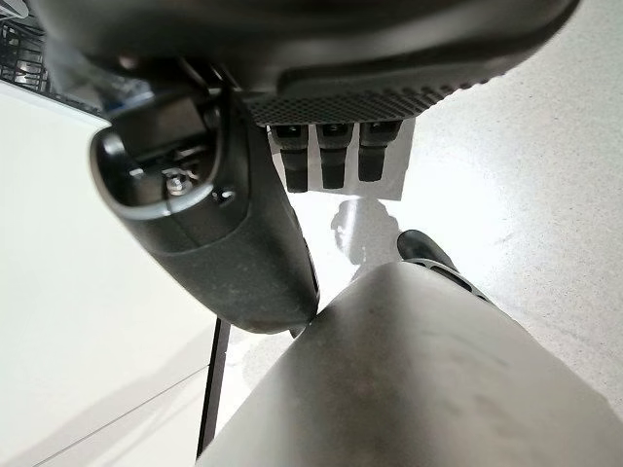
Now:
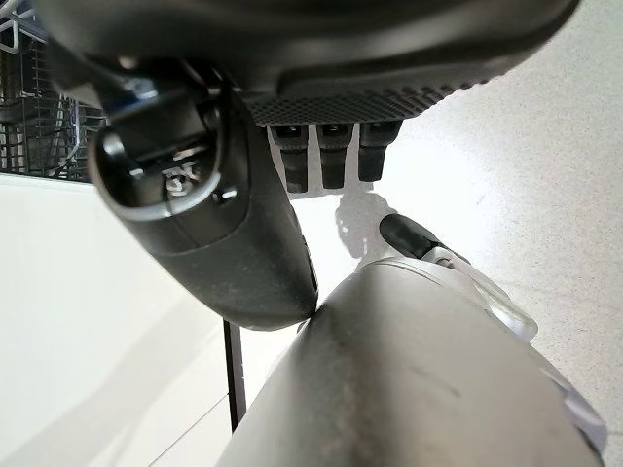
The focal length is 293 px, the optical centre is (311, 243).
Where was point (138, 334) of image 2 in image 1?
[136, 288]
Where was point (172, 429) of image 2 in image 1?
[148, 388]
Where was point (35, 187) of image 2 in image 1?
[68, 119]
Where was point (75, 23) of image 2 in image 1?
on the gripper
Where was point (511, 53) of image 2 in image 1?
on the gripper
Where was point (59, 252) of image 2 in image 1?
[78, 190]
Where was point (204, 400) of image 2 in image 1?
[184, 366]
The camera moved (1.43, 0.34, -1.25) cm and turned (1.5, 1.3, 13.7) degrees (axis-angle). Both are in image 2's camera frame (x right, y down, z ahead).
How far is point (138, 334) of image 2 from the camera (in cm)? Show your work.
Same point in image 1: (136, 288)
Lens distortion: small
Without the rotation = (136, 288) rotated by (-1.5, -1.3, -13.7) degrees = (143, 338)
Disparity in x = 143 - 138 = 5 px, too small to triangulate
Estimated depth: about 46.7 cm
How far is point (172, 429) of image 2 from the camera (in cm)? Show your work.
Same point in image 1: (148, 388)
Lens distortion: small
Without the rotation = (148, 388) rotated by (-1.5, -1.3, -13.7) degrees = (178, 436)
Disparity in y = 436 - 429 = 7 px, too small to triangulate
Estimated depth: about 50.7 cm
